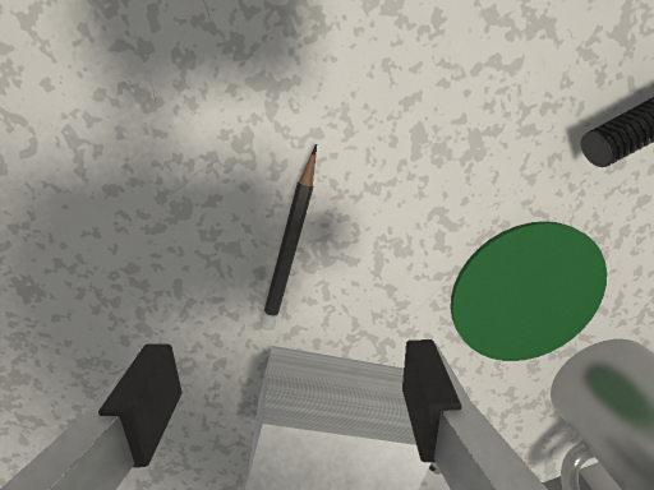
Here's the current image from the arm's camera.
**Question:** Where does the block sit, left or right, with respect to the gripper? Tell me briefly.
**Answer:** Looks like right.

**Question:** Find the gripper displacement, left-right and up-down in the camera view, that aligns it with the spot at (555, 33). [centimeters] Tell me briefly.
**Answer:** The offset is 12.1 centimeters right and 9.3 centimeters up.

**Question:** I want to know the distance between the gripper fingertips and the coaster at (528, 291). [centimeters] Tell me briefly.
**Answer:** The gap is 18.4 centimeters.

**Question:** Wrist camera view: which way, up or down, to aim the gripper at the block? Tell me briefly.
**Answer:** Camera frame says down.

**Question:** fingers -> the spot at (358, 124): lateral, vertical, depth, in centimeters? Use a full sentence.
**Answer:** The move is 2.6 centimeters right, 5.2 centimeters up and 11.8 centimeters forward.

**Question:** How far must the end effector travel sideways and vertically to aim directly at the spot at (78, 89), in centimeters? Tell me briefly.
**Answer:** The move is 10.7 centimeters left and 6.8 centimeters up.

**Question:** Is the pencil left or right of the gripper, and by how much, in centimeters? Tell me briefly.
**Answer:** 1.0 centimeters left, more or less.

**Question:** Along the gripper's forward direction, how far do the fingertips have left to the pencil, in centimeters? Tell me briefly.
**Answer:** 10.6 centimeters or so.

